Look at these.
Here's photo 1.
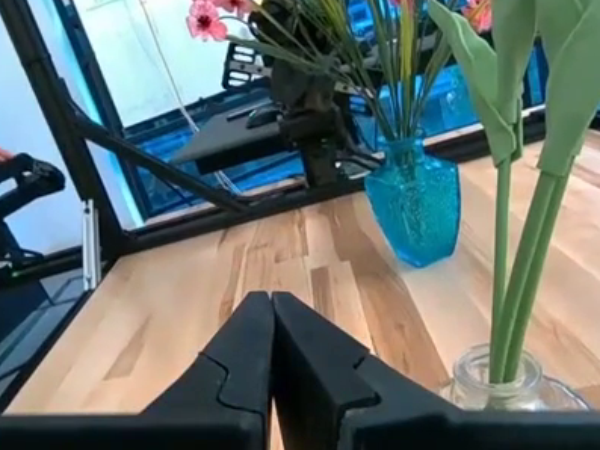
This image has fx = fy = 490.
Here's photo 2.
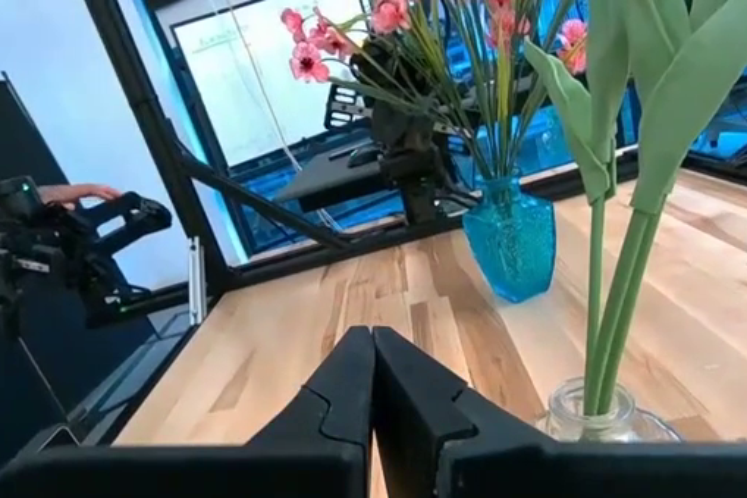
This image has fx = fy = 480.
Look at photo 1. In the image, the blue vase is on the right.
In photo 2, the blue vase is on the right.
